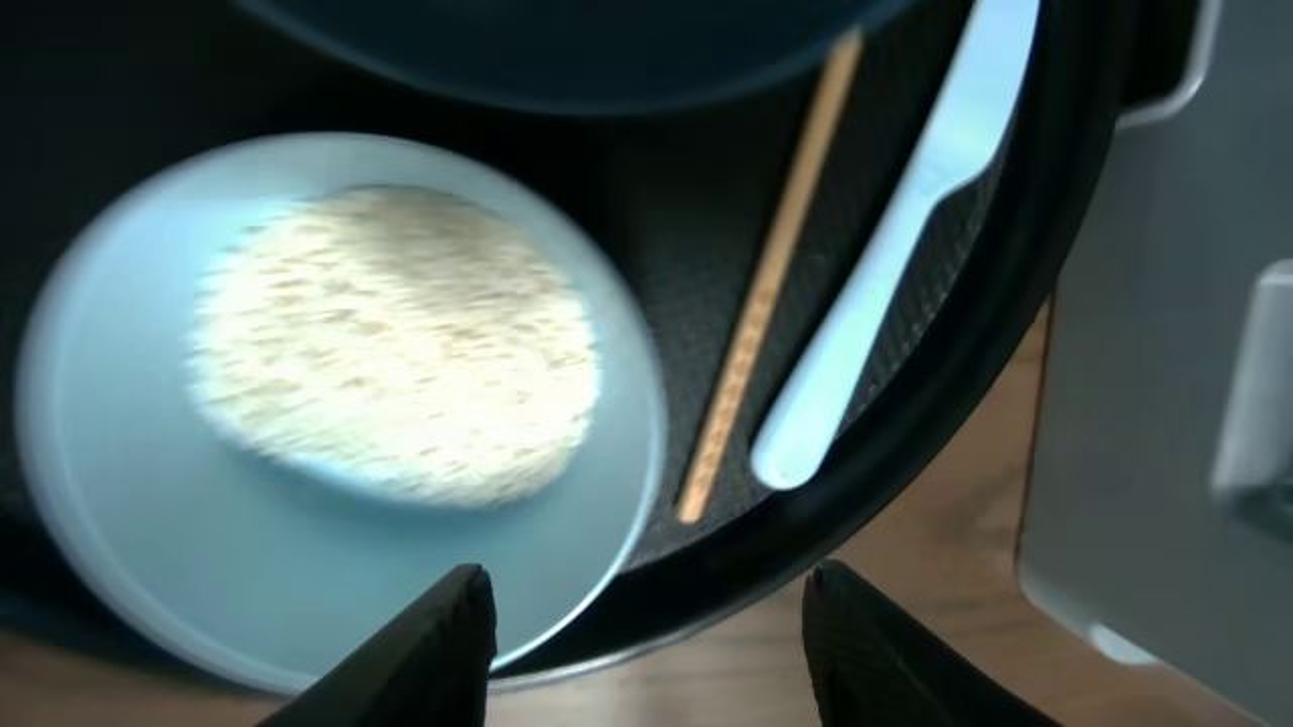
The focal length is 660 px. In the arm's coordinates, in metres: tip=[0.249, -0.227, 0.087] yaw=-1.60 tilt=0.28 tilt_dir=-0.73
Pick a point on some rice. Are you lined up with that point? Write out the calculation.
Rice: pixel (392, 360)
Where the gripper would land: (591, 423)
Error right in the picture ≈ -0.050 m
Error up in the picture ≈ 0.017 m
Picture right, in the arm's axes = (cos(yaw), sin(yaw)) = (cos(-1.60), sin(-1.60)) = (-0.029, -1.000)
Picture up, in the arm's axes = (-sin(yaw), cos(yaw)) = (1.000, -0.029)
Move = error right * picture right + error up * picture up = -0.050 * (-0.029, -1.000) + 0.017 * (1.000, -0.029) = (0.018, 0.050) m
Target = tip + move = (0.249, -0.227) + (0.018, 0.050) = (0.267, -0.177) m
Length of the move = sqrt(0.018^2 + 0.050^2) = 0.053 m
Lined up (within 0.02 m)? 0.053 >= 0.02, so no
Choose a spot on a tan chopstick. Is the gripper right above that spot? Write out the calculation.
Tan chopstick: pixel (792, 211)
Where the gripper would land: (591, 423)
Error right in the picture ≈ 0.055 m
Error up in the picture ≈ 0.054 m
Picture right, in the arm's axes = (cos(yaw), sin(yaw)) = (cos(-1.60), sin(-1.60)) = (-0.029, -1.000)
Picture up, in the arm's axes = (-sin(yaw), cos(yaw)) = (1.000, -0.029)
Move = error right * picture right + error up * picture up = 0.055 * (-0.029, -1.000) + 0.054 * (1.000, -0.029) = (0.052, -0.057) m
Target = tip + move = (0.249, -0.227) + (0.052, -0.057) = (0.301, -0.284) m
Length of the move = sqrt(0.052^2 + (-0.057)^2) = 0.077 m
Lined up (within 0.02 m)? 0.077 >= 0.02, so no
